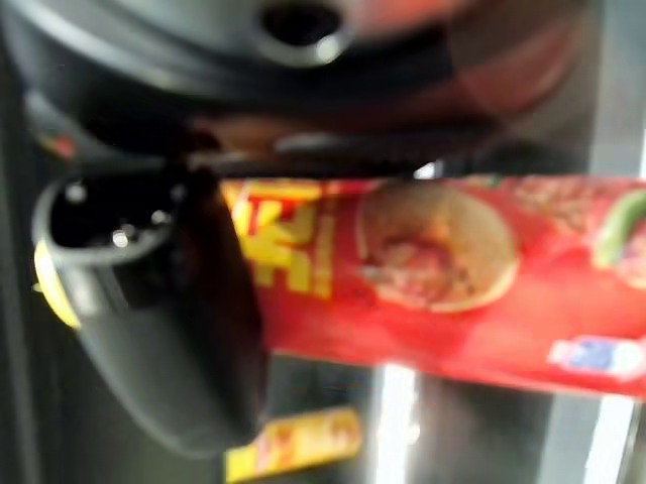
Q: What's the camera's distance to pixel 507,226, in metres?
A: 0.078 m
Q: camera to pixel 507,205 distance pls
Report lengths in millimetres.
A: 80 mm
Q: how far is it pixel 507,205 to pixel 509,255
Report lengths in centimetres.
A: 1.3 cm
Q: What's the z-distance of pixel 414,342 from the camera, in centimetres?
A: 8.4 cm
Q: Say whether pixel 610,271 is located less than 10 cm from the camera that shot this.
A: Yes
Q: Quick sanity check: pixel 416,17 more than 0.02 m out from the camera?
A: Yes
